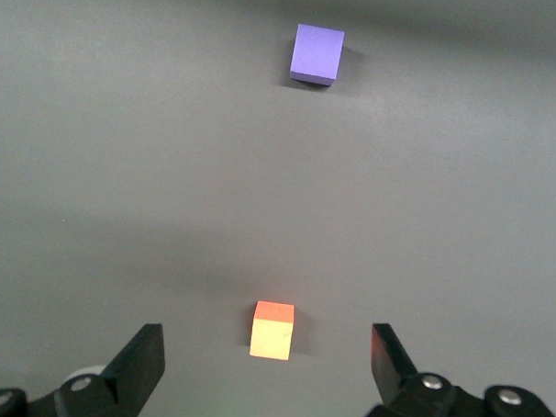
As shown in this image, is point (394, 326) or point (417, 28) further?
point (394, 326)

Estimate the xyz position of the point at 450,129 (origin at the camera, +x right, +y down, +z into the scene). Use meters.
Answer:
(0.258, -0.117, 0.524)

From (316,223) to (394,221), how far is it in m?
0.122

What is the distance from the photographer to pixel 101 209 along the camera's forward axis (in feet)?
1.879

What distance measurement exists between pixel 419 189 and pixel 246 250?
28.7 cm

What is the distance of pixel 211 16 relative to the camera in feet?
1.681

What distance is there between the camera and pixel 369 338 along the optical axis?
59.0cm

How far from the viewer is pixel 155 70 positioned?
0.530 m

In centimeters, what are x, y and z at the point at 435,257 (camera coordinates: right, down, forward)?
(25.1, 7.9, 56.0)

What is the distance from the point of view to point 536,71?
0.504 meters

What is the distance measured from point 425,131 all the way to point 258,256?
32.1 centimetres

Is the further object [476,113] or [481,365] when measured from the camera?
[481,365]

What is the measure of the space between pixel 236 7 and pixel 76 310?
21.72 inches

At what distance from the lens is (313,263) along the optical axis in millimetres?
571

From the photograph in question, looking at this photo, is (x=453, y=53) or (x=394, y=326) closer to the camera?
(x=453, y=53)

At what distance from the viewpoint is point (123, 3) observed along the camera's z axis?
0.515m

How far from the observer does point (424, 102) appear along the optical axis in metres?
0.519

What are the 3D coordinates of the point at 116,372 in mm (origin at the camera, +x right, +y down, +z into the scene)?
(-53, 54, 116)

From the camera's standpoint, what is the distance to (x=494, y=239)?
0.550m

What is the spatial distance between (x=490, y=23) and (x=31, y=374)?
0.937 m

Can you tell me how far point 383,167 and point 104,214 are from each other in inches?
17.66
